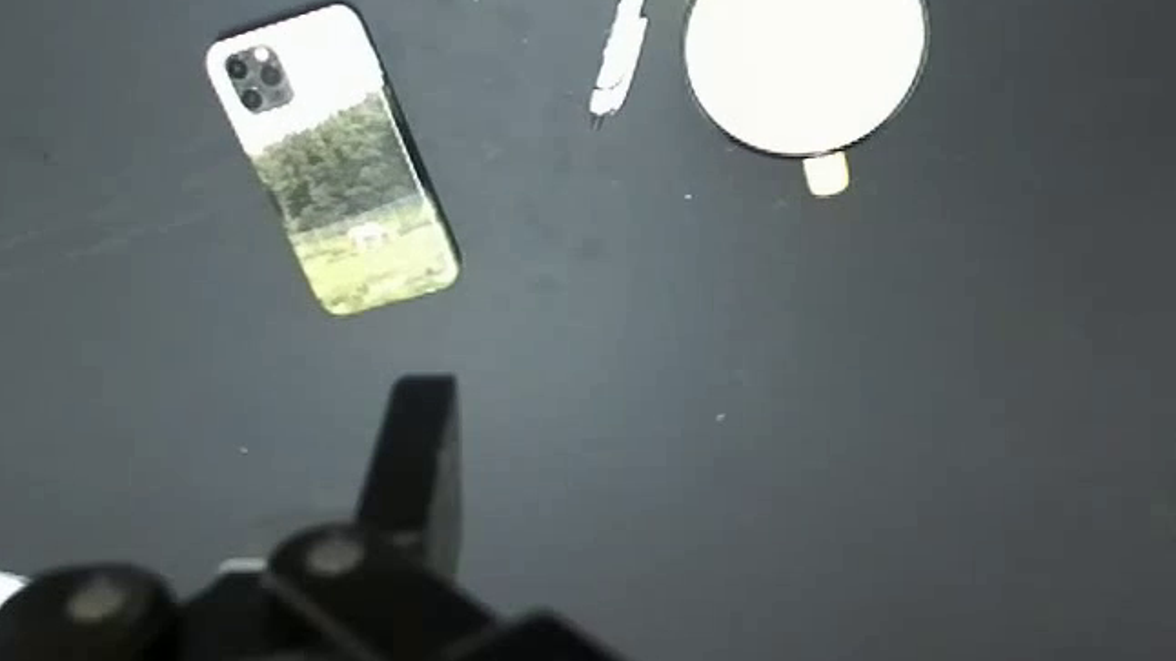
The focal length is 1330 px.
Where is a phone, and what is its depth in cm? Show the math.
Location: (297, 70)
Endpoints: (275, 22), (390, 303)
Span in the image = √((390 - 275)² + (303 - 22)²) = 304 px
Real span ≈ 15.1 cm
Depth = focal length × real span / span in the image = 1330 × 15.1 / 304 = 66.1 cm
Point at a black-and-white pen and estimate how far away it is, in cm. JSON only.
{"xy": [628, 28], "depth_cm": 60.3}
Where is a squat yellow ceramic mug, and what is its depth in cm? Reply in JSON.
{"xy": [807, 33], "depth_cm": 51.3}
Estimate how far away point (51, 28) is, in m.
0.62
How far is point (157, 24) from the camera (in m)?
0.61
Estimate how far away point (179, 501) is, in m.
0.75
